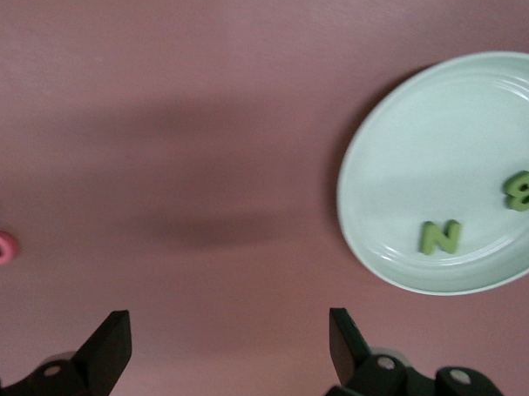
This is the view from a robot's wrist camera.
To line the gripper up with the green letter @ x=433, y=236, it should move 167 millimetres right and 7 millimetres up.
The sideways correction needed to align the end effector with the mint green plate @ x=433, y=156 is 159 millimetres right.
The axial distance from the jaws to the mint green plate is 116 millimetres.
The gripper's remaining advance to be level with the green letter @ x=433, y=236 is 124 millimetres.
